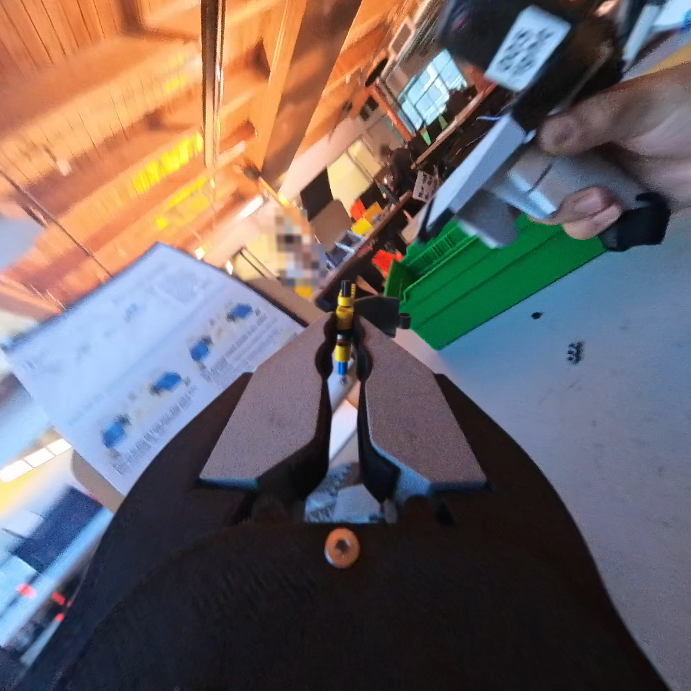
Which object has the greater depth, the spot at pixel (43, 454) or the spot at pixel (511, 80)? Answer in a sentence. Seen from the camera, of the spot at pixel (43, 454) and the spot at pixel (511, 80) the further one is the spot at pixel (43, 454).
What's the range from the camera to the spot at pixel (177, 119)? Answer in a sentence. Seen from the camera, the spot at pixel (177, 119) lies at a depth of 4.00 meters.
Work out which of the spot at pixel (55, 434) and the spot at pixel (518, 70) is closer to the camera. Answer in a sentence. Between the spot at pixel (55, 434) and the spot at pixel (518, 70), the one more in the foreground is the spot at pixel (518, 70).
